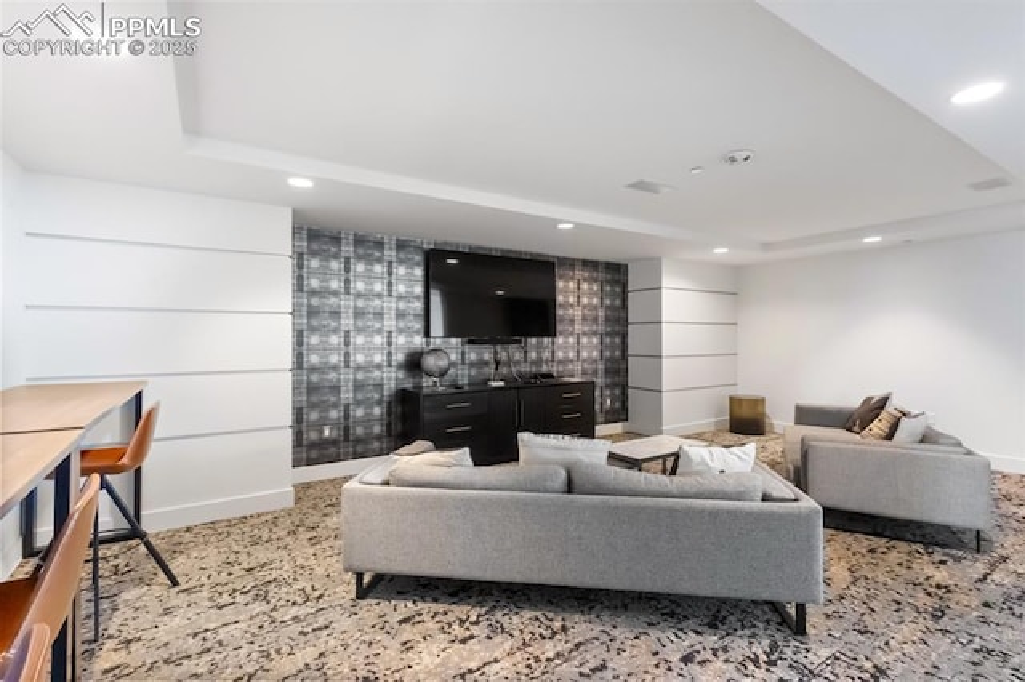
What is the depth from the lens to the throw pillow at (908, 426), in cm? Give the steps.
Edges: (891, 440), (928, 416)
True size parallel to the image plane ≈ 31.1 cm
Size in pixels = sqrt((928 - 891)^2 + (440 - 416)^2) = 44 px
Focal length ≈ 480 px
Distance from the camera = focal length * true size / size in pixels = 480 * 31.1 / 44 = 339.3 cm
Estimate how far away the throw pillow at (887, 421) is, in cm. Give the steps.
Edges: (902, 409), (873, 439)
True size parallel to the image plane ≈ 32.2 cm
Size in pixels = sqrt((902 - 873)^2 + (439 - 409)^2) = 42 px
Distance from the camera = focal length * true size / size in pixels = 480 * 32.2 / 42 = 368.0 cm
